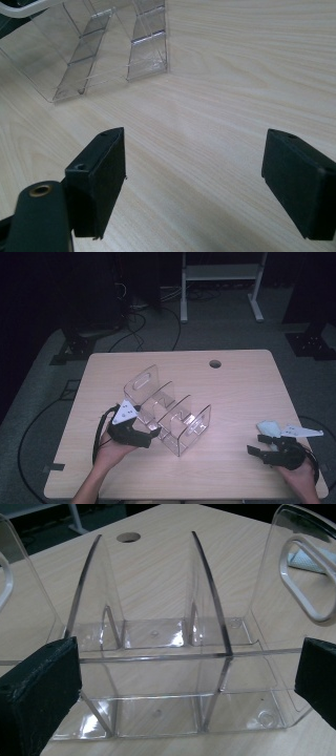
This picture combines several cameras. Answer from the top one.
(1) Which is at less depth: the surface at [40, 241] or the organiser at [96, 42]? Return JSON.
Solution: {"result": "surface at [40, 241]"}
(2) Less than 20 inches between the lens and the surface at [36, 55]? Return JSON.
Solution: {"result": true}
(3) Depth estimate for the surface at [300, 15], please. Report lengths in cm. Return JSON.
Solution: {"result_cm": 23}
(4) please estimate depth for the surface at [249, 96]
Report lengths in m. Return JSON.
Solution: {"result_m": 0.18}
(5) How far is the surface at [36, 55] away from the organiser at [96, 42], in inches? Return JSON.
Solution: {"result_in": 5}
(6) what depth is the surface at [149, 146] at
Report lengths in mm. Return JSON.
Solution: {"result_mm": 184}
